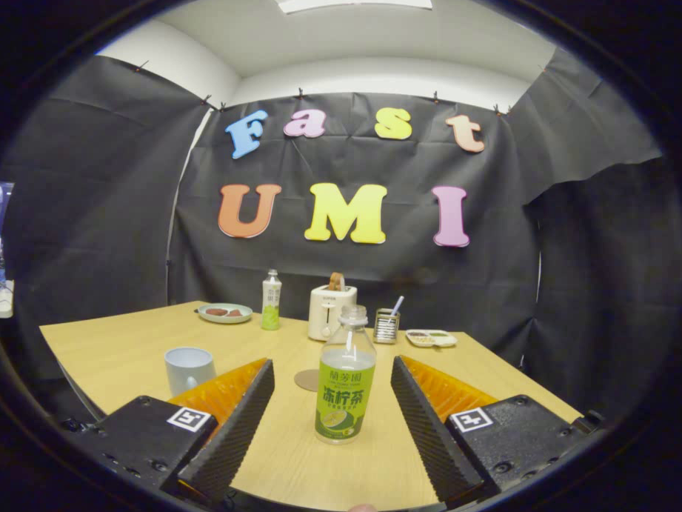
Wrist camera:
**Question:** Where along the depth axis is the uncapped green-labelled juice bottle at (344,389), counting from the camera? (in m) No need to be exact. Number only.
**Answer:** 0.19

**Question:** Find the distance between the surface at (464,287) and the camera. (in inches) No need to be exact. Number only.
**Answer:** 34

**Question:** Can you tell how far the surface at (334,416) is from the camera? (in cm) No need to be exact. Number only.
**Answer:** 19

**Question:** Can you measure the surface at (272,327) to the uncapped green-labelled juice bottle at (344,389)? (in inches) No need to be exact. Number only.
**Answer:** 23

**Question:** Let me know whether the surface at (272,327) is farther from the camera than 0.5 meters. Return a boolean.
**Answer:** True

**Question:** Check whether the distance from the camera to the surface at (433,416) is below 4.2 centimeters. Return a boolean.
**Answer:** False

